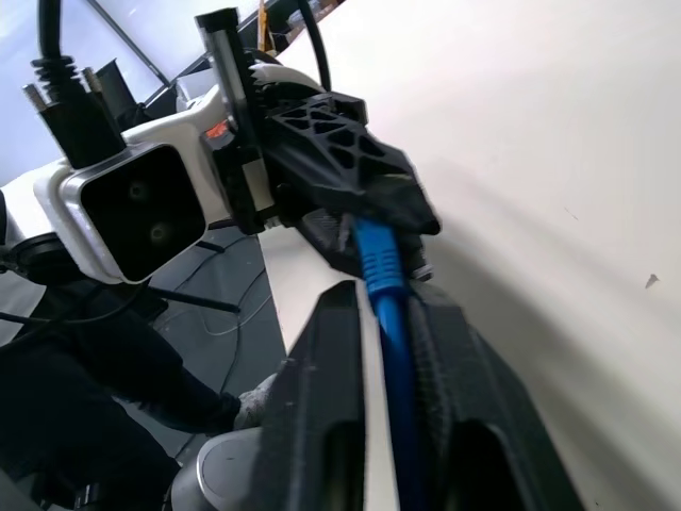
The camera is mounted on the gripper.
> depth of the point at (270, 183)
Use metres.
0.153 metres
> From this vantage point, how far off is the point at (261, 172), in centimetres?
15.0 centimetres
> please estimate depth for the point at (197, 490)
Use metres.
0.339 metres
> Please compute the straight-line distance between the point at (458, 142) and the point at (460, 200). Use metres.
0.052 metres
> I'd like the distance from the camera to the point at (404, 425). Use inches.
2.8 inches
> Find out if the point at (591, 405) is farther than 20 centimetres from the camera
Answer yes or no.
no
